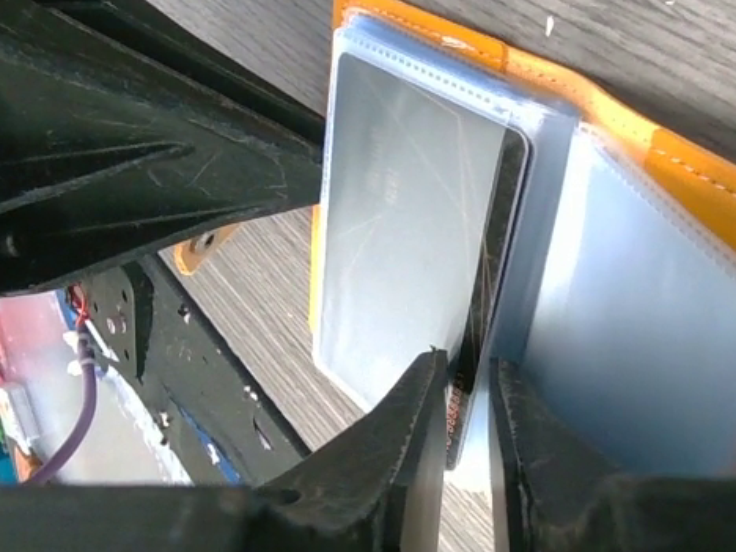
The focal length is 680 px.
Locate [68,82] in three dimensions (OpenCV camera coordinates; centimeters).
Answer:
(-5.6, -3.7, 14.1)

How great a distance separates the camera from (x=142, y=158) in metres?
0.15

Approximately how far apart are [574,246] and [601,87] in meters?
0.03

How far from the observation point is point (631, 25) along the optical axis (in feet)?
0.36

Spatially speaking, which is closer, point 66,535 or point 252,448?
point 66,535

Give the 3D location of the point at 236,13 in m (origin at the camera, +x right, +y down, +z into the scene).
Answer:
(-0.038, -0.079, 0.215)

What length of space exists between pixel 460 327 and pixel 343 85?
59 millimetres

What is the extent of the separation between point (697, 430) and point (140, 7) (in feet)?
0.46

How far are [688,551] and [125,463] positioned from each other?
0.48 metres

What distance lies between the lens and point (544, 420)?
10.0cm

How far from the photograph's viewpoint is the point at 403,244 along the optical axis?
0.15 m

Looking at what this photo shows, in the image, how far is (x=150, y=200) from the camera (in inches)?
6.48

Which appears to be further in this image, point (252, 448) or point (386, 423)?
point (252, 448)

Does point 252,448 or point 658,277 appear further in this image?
point 252,448

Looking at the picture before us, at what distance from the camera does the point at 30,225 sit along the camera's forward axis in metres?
0.16

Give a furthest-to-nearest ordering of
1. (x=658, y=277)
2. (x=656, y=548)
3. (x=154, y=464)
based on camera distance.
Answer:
(x=154, y=464) > (x=658, y=277) > (x=656, y=548)

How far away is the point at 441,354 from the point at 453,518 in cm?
7.1

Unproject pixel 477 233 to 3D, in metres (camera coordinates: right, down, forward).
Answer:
(0.021, -0.008, 0.130)

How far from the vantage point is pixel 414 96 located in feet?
0.45

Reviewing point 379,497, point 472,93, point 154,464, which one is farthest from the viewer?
point 154,464

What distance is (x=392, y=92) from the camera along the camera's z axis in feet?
0.46

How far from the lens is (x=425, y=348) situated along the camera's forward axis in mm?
151

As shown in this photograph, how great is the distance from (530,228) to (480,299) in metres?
0.02
